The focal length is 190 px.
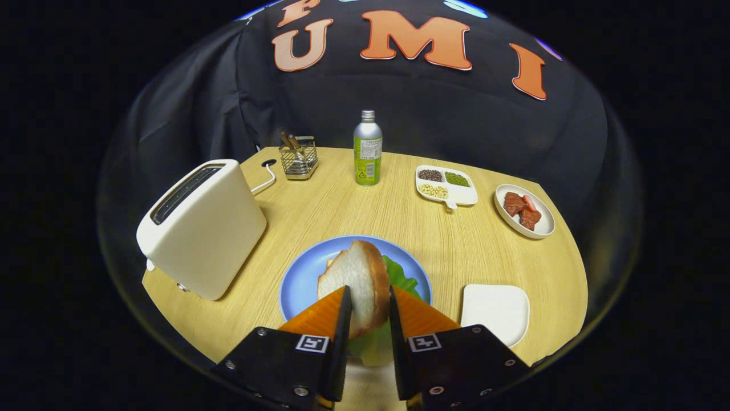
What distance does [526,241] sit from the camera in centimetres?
30.6

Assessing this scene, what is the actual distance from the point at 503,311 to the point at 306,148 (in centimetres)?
56.6

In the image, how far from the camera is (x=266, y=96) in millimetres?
635

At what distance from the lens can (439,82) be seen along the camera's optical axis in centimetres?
42.3

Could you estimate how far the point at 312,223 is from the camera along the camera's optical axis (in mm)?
353

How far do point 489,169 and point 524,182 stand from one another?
156mm

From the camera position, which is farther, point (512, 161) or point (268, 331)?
point (512, 161)

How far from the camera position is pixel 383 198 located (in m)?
0.421

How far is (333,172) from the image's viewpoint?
509 mm

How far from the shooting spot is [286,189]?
0.437 m

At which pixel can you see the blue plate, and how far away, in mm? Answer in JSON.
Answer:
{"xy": [299, 285], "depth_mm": 230}

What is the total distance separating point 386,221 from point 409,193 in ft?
0.386

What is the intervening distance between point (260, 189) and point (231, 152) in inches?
23.31

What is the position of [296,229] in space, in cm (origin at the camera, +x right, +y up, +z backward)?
(-14.1, -3.5, -33.9)

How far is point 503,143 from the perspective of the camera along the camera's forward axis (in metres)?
0.499

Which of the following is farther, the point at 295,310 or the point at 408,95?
the point at 408,95

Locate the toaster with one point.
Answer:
(202, 228)

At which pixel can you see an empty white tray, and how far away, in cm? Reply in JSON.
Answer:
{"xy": [495, 311], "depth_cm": 20.1}

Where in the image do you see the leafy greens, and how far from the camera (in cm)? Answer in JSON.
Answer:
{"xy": [402, 277], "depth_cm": 24.4}

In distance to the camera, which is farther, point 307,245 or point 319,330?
point 307,245

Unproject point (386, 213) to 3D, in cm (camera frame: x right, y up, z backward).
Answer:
(3.6, 0.0, -38.2)

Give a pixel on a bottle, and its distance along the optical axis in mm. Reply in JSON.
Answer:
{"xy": [367, 149], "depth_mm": 379}
